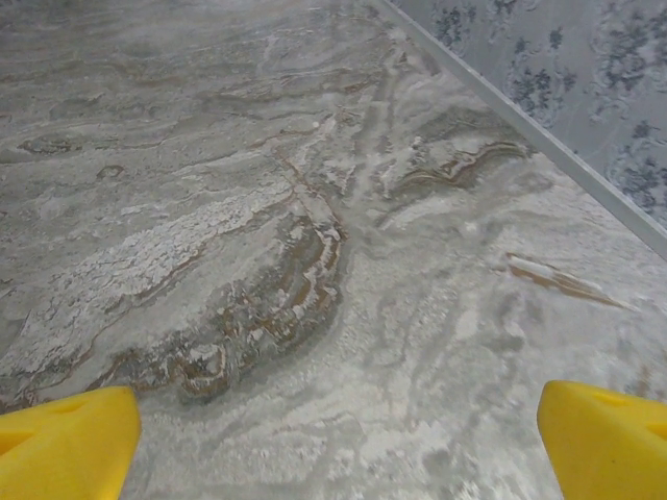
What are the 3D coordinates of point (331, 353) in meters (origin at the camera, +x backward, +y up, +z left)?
(-0.169, -0.043, 0.001)

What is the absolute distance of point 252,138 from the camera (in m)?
0.250

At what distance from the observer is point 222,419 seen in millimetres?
154

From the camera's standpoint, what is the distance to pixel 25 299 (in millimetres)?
186

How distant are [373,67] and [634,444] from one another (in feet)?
0.925

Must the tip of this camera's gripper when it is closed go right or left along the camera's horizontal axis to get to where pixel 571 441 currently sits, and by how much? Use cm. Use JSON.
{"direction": "right", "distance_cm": 4.7}

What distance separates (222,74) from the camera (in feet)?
0.958

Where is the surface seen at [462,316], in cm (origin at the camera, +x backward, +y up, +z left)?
(-17.7, -2.9, -5.6)

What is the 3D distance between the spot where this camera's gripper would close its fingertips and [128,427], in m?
0.048

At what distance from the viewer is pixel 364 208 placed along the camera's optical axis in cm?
21.5

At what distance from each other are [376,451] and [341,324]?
0.170ft

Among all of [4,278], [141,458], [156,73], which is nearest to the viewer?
[141,458]

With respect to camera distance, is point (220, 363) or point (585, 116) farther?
point (585, 116)

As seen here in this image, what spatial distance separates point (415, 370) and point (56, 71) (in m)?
0.330

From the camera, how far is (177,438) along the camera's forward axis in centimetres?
15.1

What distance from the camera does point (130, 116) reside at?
26.6 centimetres

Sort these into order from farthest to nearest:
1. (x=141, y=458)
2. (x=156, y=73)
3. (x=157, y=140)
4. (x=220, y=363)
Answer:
(x=156, y=73) → (x=157, y=140) → (x=220, y=363) → (x=141, y=458)

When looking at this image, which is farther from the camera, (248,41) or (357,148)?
(248,41)

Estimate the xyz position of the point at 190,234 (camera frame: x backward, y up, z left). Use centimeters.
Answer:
(-20.6, 0.8, 7.3)

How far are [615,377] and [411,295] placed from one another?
86 mm

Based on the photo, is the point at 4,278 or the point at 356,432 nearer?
the point at 356,432

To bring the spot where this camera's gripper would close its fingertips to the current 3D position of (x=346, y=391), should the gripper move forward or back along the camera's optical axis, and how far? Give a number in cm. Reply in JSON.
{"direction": "forward", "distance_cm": 6.6}

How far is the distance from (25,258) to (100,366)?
0.257 ft

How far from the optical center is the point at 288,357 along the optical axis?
168mm

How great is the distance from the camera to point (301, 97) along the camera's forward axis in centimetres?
27.4

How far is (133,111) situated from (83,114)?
3.4cm

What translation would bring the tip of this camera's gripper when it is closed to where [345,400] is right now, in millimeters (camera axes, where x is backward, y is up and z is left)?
(-64, -23, -3)
